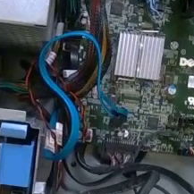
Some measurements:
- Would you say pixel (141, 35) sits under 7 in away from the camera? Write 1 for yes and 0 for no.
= 0
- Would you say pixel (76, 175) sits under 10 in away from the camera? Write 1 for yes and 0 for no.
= 0
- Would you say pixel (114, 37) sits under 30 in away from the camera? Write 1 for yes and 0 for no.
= 1
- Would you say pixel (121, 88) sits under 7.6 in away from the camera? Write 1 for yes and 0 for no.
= 0
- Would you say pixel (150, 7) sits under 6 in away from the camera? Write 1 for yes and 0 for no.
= 0
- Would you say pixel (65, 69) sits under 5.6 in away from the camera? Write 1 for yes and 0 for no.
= 0
